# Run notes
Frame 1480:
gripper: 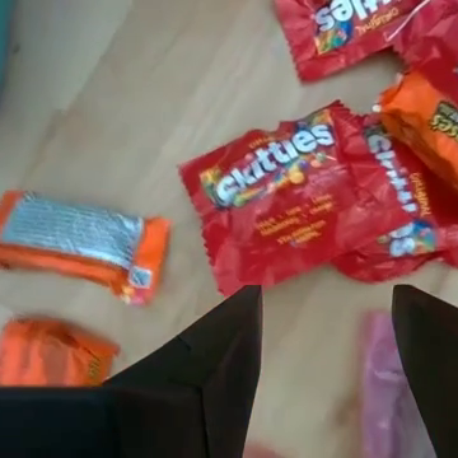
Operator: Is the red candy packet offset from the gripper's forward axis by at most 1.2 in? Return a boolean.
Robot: true
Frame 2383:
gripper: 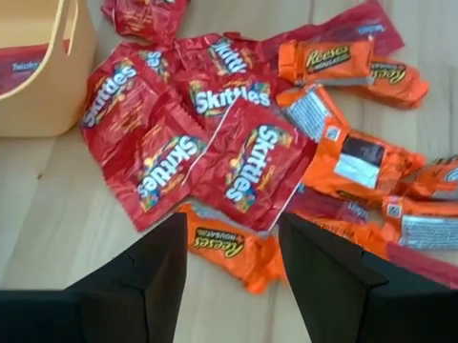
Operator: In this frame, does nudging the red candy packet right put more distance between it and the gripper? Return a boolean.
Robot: true
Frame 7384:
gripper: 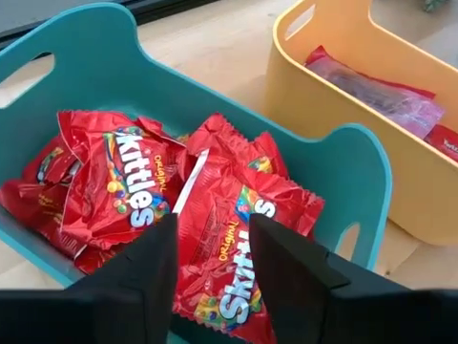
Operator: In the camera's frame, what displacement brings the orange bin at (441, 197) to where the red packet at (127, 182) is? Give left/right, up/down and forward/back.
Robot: left: 6.9 in, then up: 0.4 in, then back: 1.0 in
